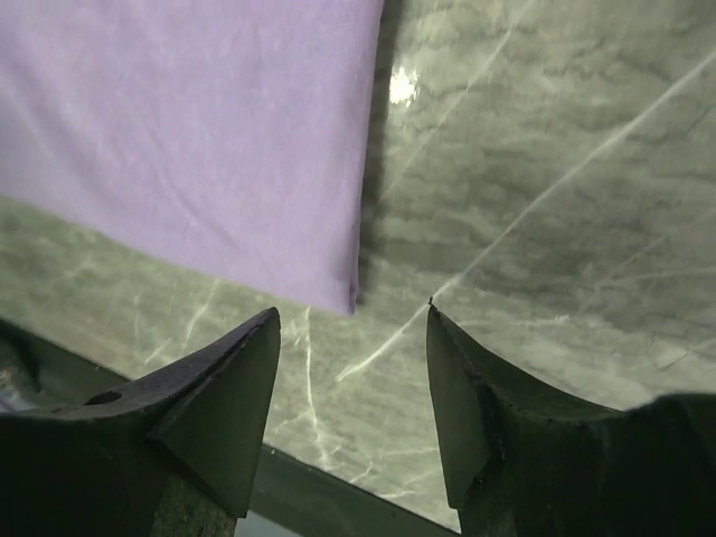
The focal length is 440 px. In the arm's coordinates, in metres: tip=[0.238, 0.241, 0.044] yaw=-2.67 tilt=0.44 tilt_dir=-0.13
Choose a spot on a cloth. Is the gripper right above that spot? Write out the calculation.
Cloth: at (192, 129)
Spot straight below the gripper: (385, 266)
Offset right in the image: about -0.076 m
Offset up in the image: about 0.048 m
Image right, in the arm's axes = (cos(yaw), sin(yaw)) = (cos(-2.67), sin(-2.67)) = (-0.891, -0.454)
Image up, in the arm's axes = (-sin(yaw), cos(yaw)) = (0.454, -0.891)
Move = offset right * image right + offset up * image up = -0.076 * (-0.891, -0.454) + 0.048 * (0.454, -0.891) = (0.090, -0.008) m
Target = tip + move = (0.238, 0.241) + (0.090, -0.008) = (0.328, 0.233) m
Length of the move = sqrt(0.090^2 + (-0.008)^2) = 0.090 m
Lined up (within 0.02 m)? 0.090 >= 0.02, so no
